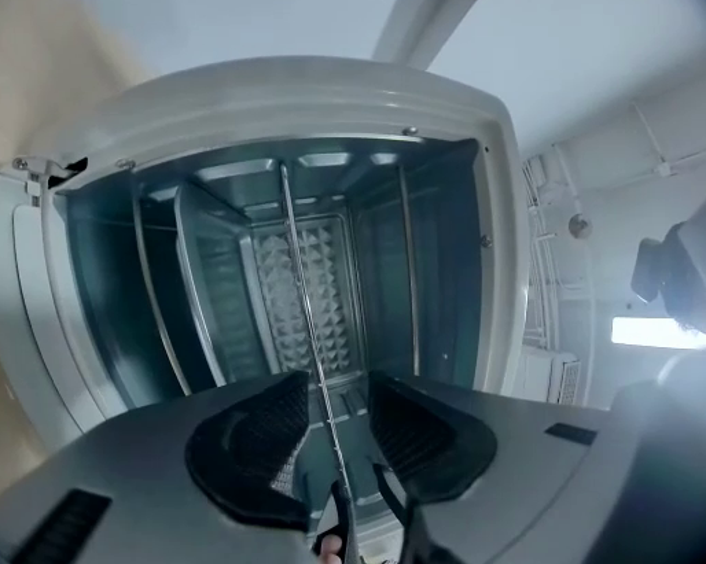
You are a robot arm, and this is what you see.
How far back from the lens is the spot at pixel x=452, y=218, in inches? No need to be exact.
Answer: roughly 5 in
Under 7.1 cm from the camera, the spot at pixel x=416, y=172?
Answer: no
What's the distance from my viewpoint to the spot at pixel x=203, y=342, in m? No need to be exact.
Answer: roughly 0.10 m
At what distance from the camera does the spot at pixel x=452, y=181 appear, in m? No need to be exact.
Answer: roughly 0.12 m
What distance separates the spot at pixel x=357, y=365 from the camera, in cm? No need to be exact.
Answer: roughly 37 cm
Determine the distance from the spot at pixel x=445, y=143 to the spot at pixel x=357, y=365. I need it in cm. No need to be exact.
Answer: roughly 37 cm
